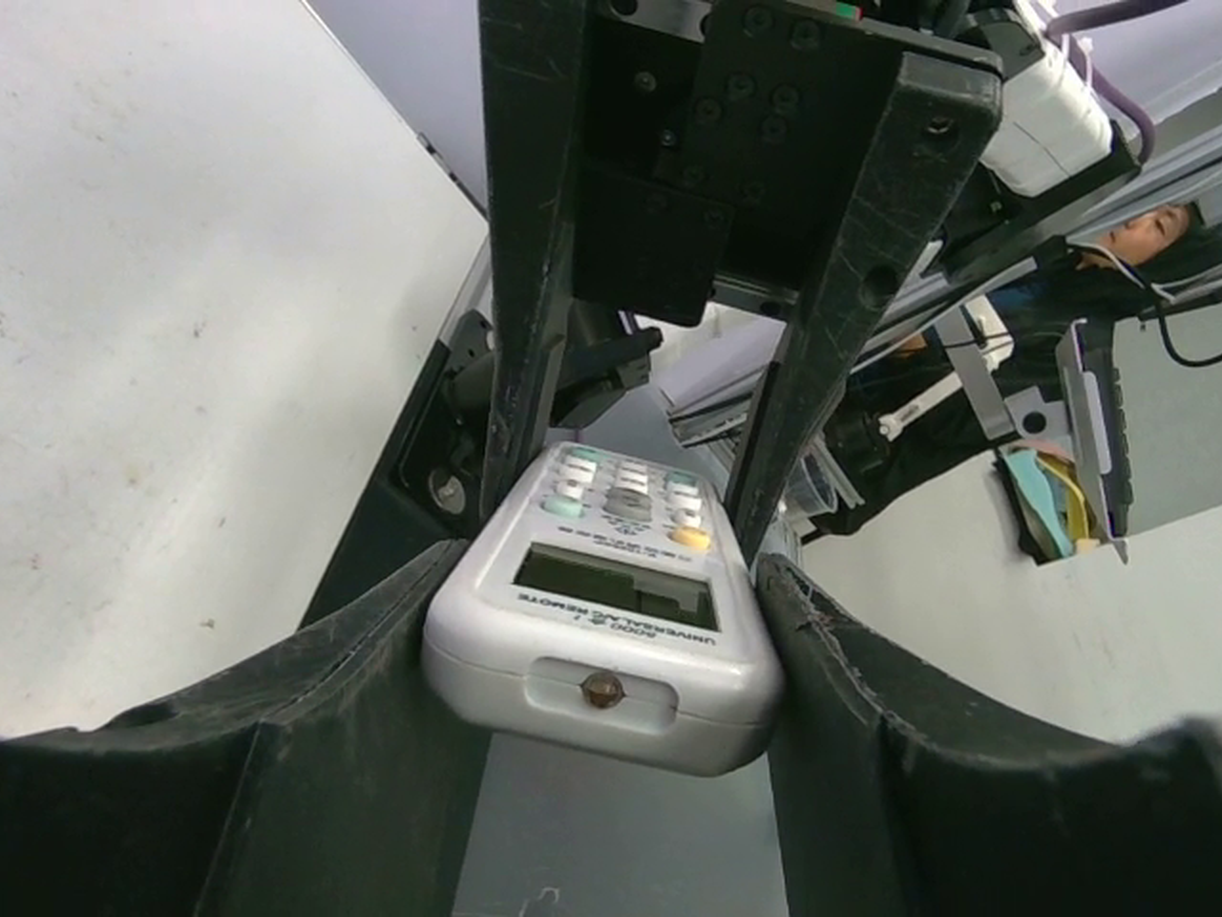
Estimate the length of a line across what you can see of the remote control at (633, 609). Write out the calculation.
Actual span ≈ 4.5 cm
Edges: (456, 568), (768, 641)
Span in pixels = sqrt((768 - 456)^2 + (641 - 568)^2) = 320 px
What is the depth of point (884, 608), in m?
2.749
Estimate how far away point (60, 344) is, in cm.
35.0
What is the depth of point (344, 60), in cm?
63.8
